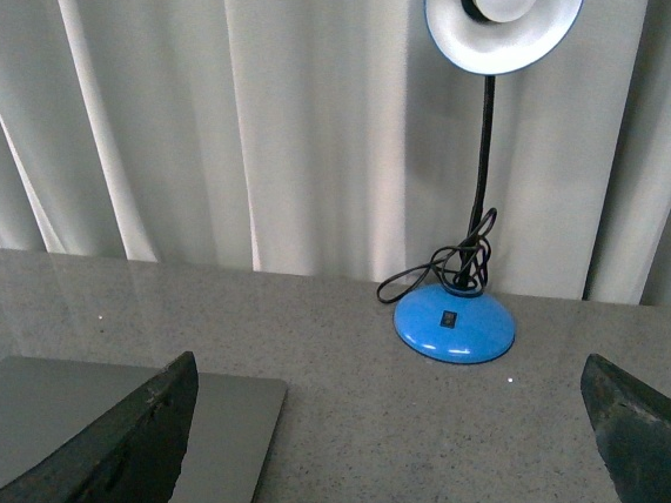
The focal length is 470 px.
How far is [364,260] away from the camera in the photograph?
64.9cm

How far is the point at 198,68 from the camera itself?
1.840 feet

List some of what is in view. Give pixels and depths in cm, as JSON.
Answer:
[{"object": "laptop", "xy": [219, 431], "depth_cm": 40.8}]

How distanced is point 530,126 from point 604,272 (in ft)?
0.720

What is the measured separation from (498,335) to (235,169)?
1.263ft

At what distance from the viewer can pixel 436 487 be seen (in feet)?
1.216

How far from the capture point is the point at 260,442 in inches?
15.67

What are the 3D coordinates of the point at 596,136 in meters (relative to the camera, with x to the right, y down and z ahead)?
(0.278, -0.122, 0.492)

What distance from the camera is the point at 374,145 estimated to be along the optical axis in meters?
0.554

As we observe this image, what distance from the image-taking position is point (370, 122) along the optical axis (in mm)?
544

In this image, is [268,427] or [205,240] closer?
[268,427]

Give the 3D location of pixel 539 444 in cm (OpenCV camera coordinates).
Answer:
(18.1, 17.1, 40.5)

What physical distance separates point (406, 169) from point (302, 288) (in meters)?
0.206

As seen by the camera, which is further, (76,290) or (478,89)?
(76,290)

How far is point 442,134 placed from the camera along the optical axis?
545 millimetres

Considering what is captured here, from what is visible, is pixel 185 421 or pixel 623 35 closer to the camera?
pixel 185 421

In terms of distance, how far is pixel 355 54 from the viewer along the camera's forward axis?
0.515 m

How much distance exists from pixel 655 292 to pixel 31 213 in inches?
34.63
